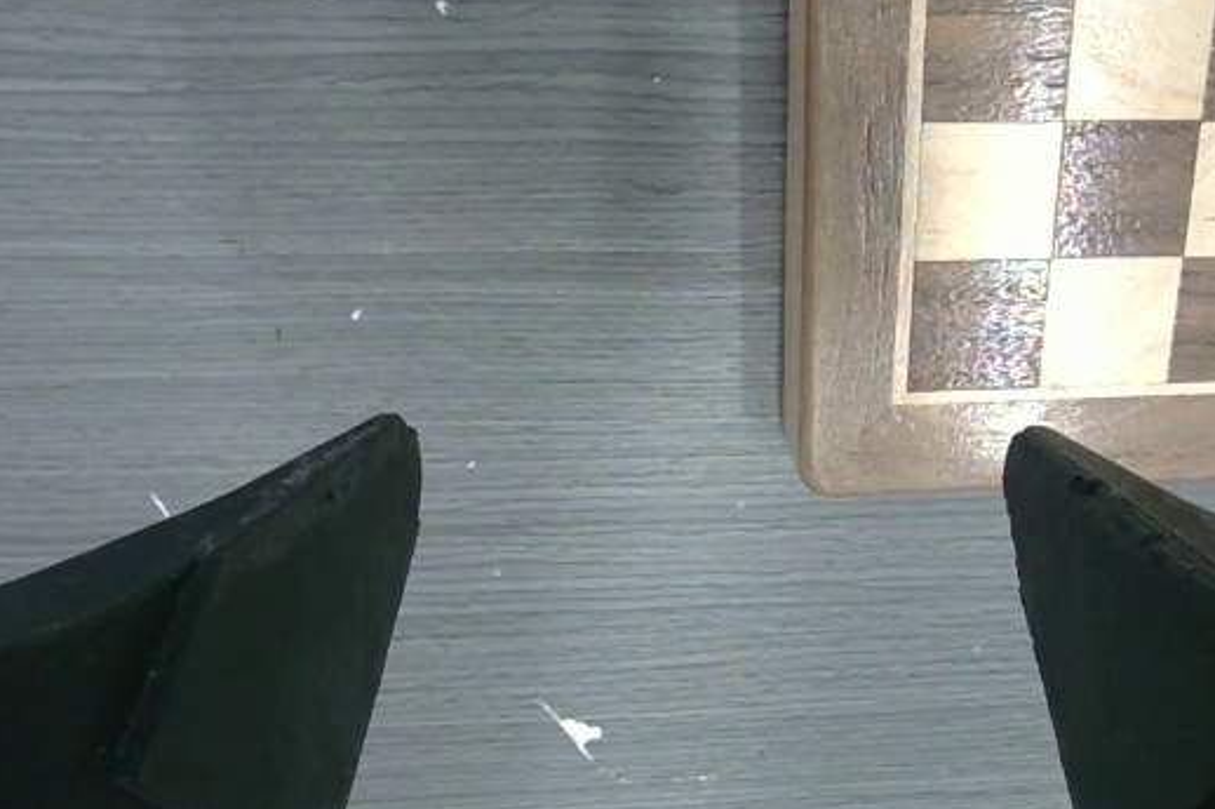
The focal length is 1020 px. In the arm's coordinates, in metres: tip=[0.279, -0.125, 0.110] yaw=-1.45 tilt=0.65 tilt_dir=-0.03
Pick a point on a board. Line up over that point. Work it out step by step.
Board: pixel (1138, 15)
Where the gripper would land: (670, 298)
Error right in the picture ≈ 0.095 m
Error up in the picture ≈ 0.064 m
Picture right, in the arm's axes = (cos(yaw), sin(yaw)) = (cos(-1.45), sin(-1.45)) = (0.121, -0.993)
Picture up, in the arm's axes = (-sin(yaw), cos(yaw)) = (0.993, 0.121)
Move = error right × picture right + error up × picture up = 0.095 × (0.121, -0.993) + 0.064 × (0.993, 0.121) = (0.075, -0.087) m
New position = tip + move = (0.279, -0.125) + (0.075, -0.087) = (0.354, -0.212) m
Distance to move = √(0.075² + (-0.087)²) = 0.115 m
Lined up to begin with (within 0.02 m)? 0.115 ≥ 0.02, so no
